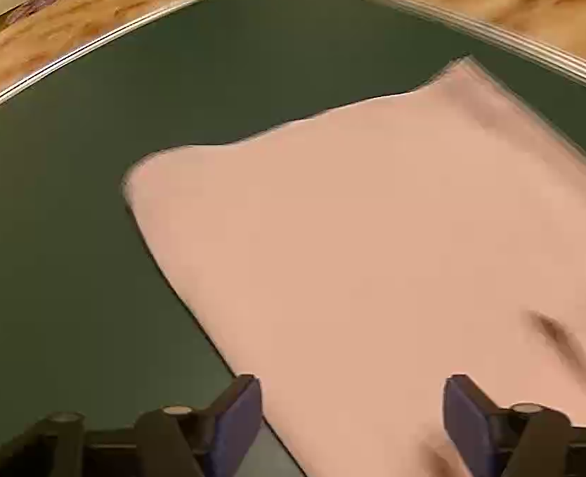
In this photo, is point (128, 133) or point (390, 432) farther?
point (128, 133)

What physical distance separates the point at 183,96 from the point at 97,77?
4.34 inches

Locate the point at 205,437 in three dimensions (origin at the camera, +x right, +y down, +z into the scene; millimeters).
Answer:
(-18, 39, 97)

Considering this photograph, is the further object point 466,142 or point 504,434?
point 466,142

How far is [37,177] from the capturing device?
0.349 metres

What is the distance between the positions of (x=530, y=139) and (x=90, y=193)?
292 millimetres

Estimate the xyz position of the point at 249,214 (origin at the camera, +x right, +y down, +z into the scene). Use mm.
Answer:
(-25, -14, 291)

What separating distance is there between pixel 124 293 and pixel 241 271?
0.216ft

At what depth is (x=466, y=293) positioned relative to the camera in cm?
23.4

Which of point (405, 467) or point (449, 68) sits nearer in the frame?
point (405, 467)

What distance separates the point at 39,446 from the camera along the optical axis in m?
0.082

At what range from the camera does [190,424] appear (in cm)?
9.8

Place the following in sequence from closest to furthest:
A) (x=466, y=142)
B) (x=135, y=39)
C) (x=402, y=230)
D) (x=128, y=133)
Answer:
1. (x=402, y=230)
2. (x=466, y=142)
3. (x=128, y=133)
4. (x=135, y=39)

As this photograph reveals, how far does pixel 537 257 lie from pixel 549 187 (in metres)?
0.061

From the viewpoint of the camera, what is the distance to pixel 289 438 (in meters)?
0.200

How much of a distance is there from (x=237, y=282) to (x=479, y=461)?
17.8 cm

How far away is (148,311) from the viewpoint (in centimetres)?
25.8

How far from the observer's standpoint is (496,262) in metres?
0.243

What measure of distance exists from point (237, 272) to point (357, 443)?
0.356 ft

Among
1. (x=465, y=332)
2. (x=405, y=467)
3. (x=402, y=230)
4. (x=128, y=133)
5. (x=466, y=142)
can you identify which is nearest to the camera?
(x=405, y=467)

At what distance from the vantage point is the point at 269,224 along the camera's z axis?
283 mm

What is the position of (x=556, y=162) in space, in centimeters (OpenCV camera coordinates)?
(16.4, -4.9, 29.6)

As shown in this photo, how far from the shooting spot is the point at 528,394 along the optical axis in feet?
0.626
